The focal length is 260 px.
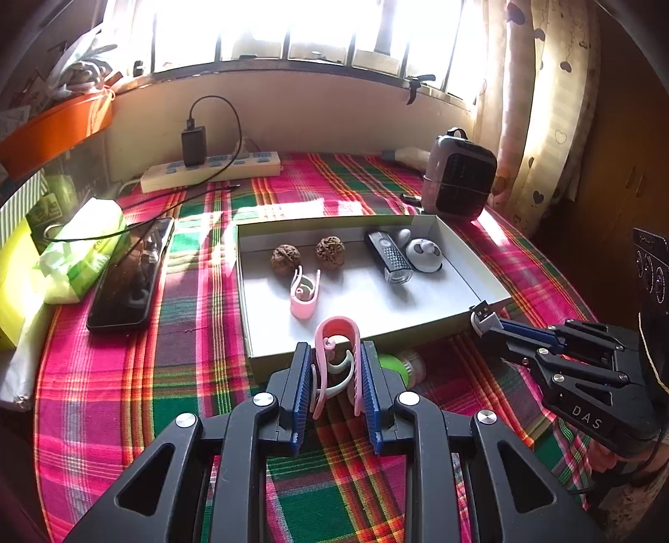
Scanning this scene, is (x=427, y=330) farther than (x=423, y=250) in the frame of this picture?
No

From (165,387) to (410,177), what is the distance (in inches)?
21.79

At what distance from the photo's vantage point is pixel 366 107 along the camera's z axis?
1.586 ft

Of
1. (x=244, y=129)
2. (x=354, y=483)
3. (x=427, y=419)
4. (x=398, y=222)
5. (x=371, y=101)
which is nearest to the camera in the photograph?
(x=427, y=419)

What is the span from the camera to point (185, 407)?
0.457 ft

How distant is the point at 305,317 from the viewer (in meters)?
0.205

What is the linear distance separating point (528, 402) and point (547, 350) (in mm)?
101

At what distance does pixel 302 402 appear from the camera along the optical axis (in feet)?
0.264

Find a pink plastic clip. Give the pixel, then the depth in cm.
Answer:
(337,359), 11.8 cm

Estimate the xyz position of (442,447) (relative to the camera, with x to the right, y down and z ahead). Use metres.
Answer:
(0.028, 0.043, 0.054)

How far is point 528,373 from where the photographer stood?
0.192m

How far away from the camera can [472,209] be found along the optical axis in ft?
1.174

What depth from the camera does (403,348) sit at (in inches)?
7.48

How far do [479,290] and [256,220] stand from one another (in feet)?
0.900

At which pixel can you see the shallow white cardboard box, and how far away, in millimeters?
(460,267), 276 millimeters

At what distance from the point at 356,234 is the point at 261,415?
23.9 cm

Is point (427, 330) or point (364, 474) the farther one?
point (427, 330)

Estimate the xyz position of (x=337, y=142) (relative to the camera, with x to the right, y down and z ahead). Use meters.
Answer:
(0.006, -0.326, 0.529)

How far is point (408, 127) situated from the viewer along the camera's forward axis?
0.541 metres
